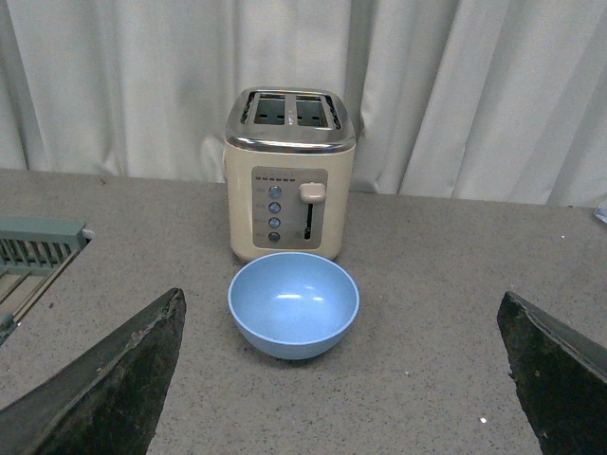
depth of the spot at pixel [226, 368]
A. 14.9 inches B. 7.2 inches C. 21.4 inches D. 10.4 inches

A

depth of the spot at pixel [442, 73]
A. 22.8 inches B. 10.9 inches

A

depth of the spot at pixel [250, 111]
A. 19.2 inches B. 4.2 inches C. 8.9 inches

A

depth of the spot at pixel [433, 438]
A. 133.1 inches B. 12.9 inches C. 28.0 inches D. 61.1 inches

B

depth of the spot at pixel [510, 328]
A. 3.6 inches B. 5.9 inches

A

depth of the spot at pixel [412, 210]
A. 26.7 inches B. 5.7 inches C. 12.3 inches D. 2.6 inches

A

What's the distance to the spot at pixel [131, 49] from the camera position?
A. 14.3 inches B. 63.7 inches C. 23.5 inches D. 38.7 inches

C

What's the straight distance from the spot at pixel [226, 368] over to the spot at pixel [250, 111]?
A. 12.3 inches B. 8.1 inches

A

